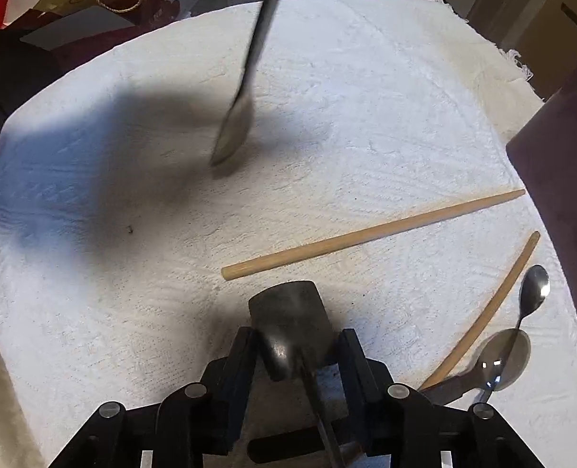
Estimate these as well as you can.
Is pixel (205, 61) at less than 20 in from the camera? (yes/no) Yes.
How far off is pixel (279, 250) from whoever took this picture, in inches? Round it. Approx. 5 in.
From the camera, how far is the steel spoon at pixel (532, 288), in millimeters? Approx. 136 mm.
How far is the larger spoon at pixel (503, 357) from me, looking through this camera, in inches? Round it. Approx. 5 in.
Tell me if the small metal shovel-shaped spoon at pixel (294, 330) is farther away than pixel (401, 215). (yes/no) No.
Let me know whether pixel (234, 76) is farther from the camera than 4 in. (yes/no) Yes.
